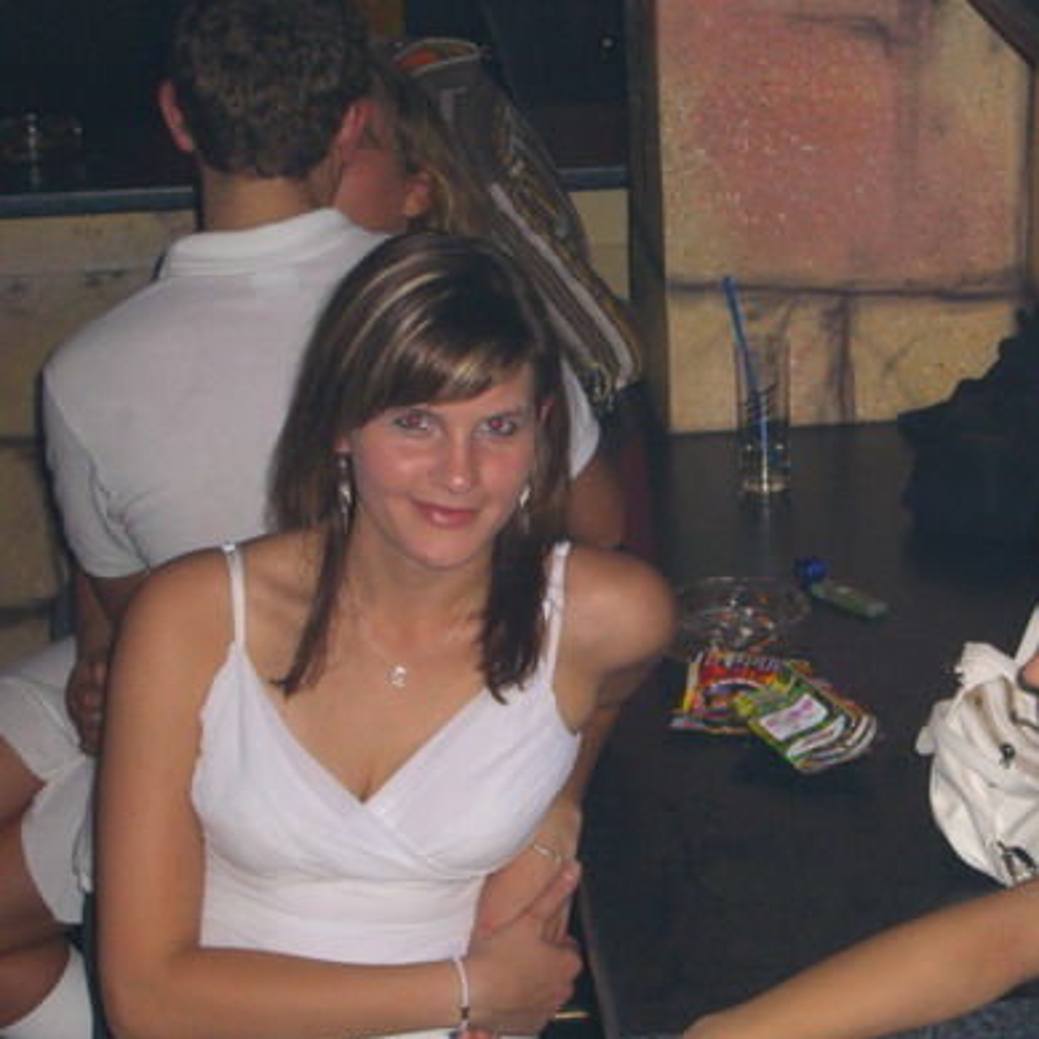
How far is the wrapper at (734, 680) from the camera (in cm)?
262.8
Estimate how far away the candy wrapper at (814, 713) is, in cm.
256.9
